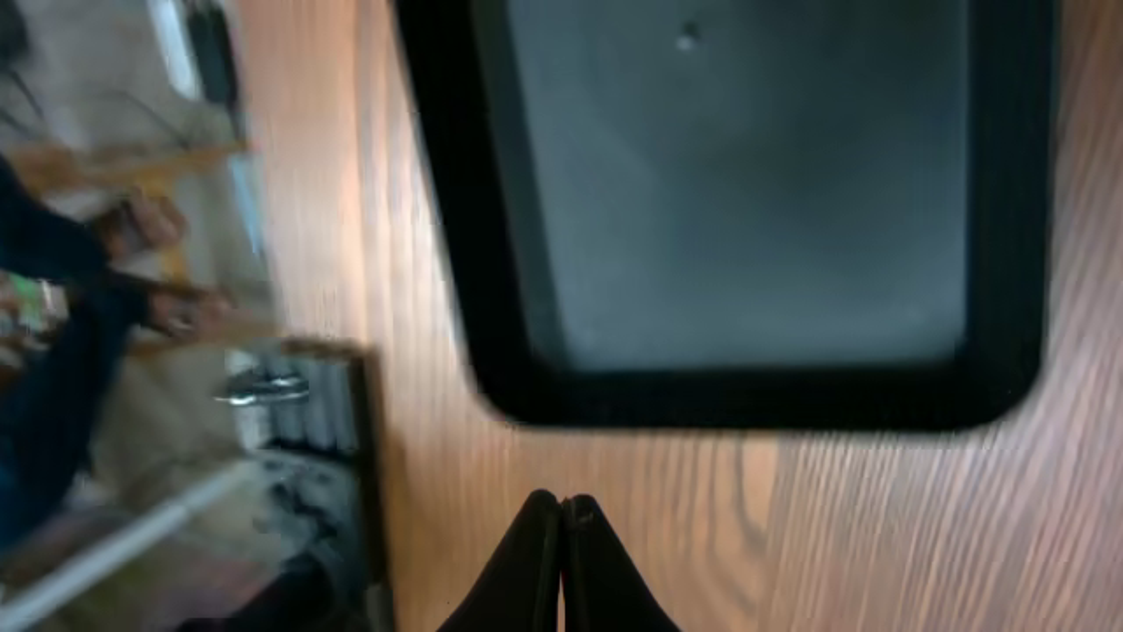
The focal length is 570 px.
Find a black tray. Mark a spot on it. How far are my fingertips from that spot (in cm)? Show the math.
Where the fingertips would meet: at (557, 519), depth ~ 9.5 cm
Black tray: at (737, 176), depth ~ 21.1 cm
Forward = object depth - fingertip depth = 21.1 - 9.5 = 11.6 cm
Right of the fingertips ~ 6.6 cm
Down from the fingertips ~ -8.6 cm
Distance = sqrt(forward**2 + right**2 + down**2) = sqrt(11.6**2 + 6.6**2 + (-8.6)**2) = 15.9 cm
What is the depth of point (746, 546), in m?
0.253
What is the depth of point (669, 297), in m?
0.234
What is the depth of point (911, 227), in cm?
19.5
